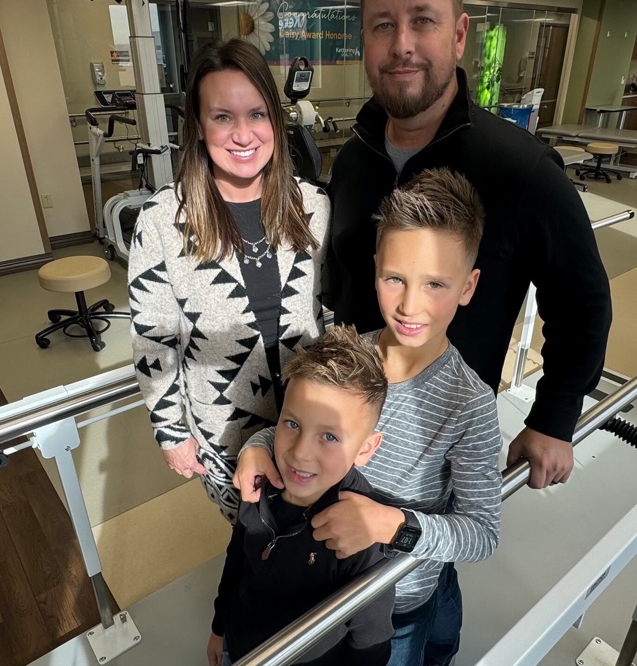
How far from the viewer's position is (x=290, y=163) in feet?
3.88

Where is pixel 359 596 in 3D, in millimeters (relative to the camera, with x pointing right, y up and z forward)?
(57, -365, 761)

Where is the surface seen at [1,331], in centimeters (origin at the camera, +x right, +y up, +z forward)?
(-230, 1, 407)

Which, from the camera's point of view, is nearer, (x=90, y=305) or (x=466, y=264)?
(x=466, y=264)

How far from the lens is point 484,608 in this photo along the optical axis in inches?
69.8

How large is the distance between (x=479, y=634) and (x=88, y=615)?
4.53 ft

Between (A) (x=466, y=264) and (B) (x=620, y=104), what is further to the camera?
(B) (x=620, y=104)

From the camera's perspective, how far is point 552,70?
33.3 ft

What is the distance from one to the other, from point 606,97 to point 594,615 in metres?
11.2

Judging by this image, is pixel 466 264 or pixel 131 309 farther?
pixel 131 309

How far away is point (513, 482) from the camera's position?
99 cm

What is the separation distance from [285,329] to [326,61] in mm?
7198

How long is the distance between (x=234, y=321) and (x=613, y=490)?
1889 mm

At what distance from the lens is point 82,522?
5.09ft

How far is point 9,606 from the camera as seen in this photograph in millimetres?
2078

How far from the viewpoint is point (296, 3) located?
6.71 m

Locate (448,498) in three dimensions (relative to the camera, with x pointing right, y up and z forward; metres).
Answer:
(0.25, -0.31, 1.03)

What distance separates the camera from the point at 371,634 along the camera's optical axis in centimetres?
96

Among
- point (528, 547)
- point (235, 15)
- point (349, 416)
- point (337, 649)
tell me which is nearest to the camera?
point (349, 416)

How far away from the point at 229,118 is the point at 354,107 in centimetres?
755

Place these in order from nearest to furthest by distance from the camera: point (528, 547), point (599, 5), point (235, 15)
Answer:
point (528, 547), point (235, 15), point (599, 5)

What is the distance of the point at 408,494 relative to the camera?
985 mm

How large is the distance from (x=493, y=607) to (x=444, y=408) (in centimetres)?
121
